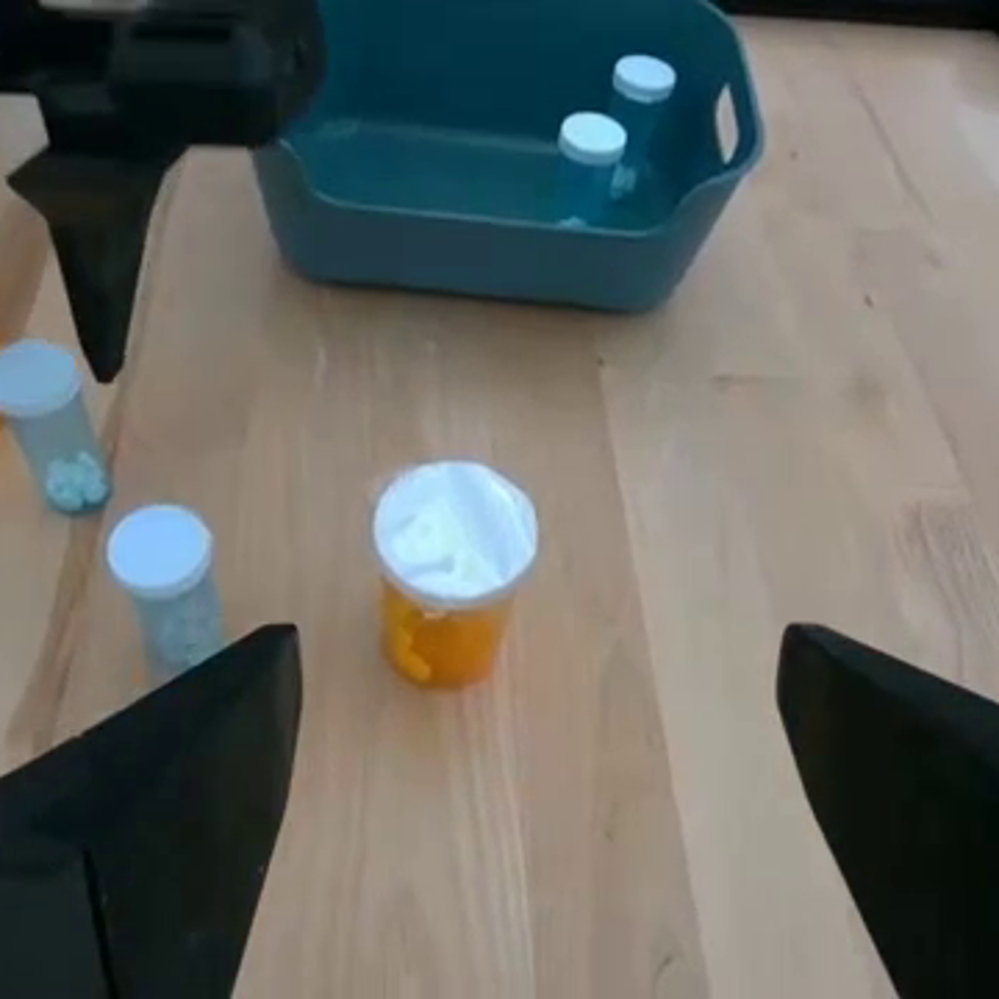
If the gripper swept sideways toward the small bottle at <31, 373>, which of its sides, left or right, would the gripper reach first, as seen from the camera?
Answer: right
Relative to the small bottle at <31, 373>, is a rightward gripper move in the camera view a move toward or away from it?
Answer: away from
